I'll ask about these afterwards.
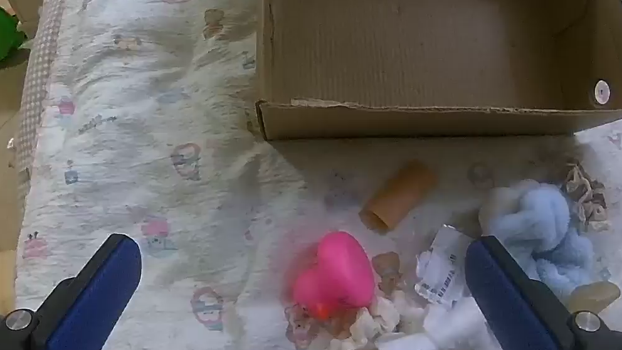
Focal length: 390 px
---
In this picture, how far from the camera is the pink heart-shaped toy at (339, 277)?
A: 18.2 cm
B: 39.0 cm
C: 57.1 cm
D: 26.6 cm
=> A
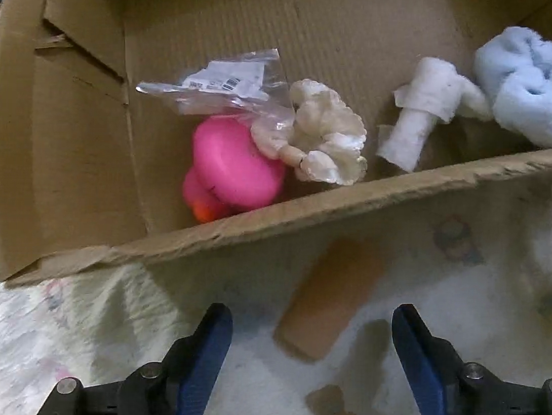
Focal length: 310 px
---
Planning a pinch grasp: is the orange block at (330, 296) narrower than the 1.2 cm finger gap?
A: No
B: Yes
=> A
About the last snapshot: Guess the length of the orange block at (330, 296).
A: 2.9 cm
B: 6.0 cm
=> B
